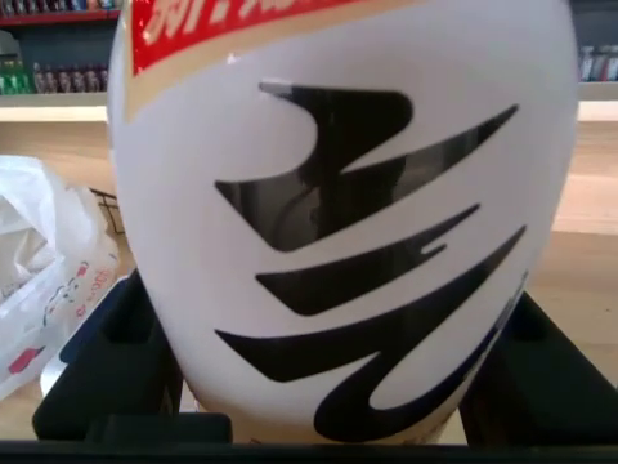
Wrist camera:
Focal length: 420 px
How far back from the lens is point (79, 401) (centimeters)? A rough figure will do. Tell me briefly.

The depth is 6 centimetres.

Checking: how far is point (5, 59) from my camera right now (centimeters)? A rough figure will do. Tell me briefly.

Looks like 181 centimetres.

How far does point (466, 349) lie from the point of view of this shot (centimeters)? A rough figure will do. Tell me briefly.

7 centimetres.

In this picture, how far from the camera is point (155, 272) (centimeters)? A rough figure will do. Tell me briefly.

It's about 7 centimetres away.

Which one is closer up, point (581, 210) or point (21, 43)? Tell me briefly.

That would be point (581, 210).

Tell me how far it is between point (155, 272) and point (43, 76). Use centimeters. A rough figure will do. Tell me briefly.

Around 222 centimetres.

Compute the norm of the vector from point (5, 59) to point (21, 43). Use centimeters. A rough figure will do. Tell me briefly.

Roughly 13 centimetres in a straight line.

